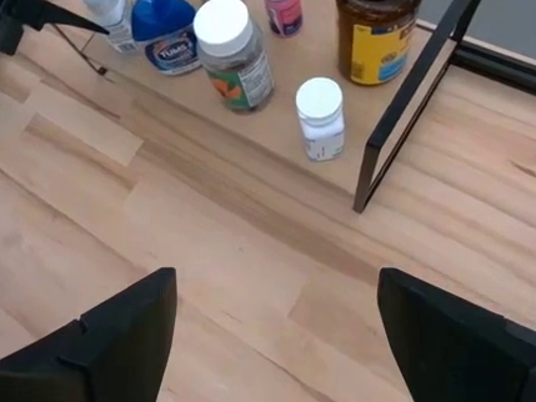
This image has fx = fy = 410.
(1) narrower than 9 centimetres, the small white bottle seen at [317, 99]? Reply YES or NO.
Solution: YES
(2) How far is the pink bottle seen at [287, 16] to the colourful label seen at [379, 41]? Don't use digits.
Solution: twelve centimetres
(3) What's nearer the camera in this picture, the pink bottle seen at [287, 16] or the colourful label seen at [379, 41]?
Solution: the colourful label
